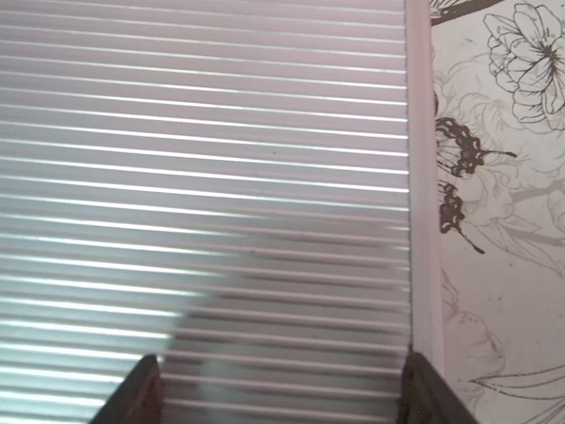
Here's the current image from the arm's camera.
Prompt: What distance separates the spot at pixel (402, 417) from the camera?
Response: 104 millimetres

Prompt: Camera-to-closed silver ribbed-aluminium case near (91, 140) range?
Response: 117 millimetres

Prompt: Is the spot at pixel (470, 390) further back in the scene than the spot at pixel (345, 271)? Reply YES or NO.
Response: YES

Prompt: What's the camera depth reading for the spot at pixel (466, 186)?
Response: 182 millimetres

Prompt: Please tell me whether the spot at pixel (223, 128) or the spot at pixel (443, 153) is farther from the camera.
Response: the spot at pixel (443, 153)

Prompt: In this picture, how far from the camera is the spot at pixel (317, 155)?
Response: 118 millimetres

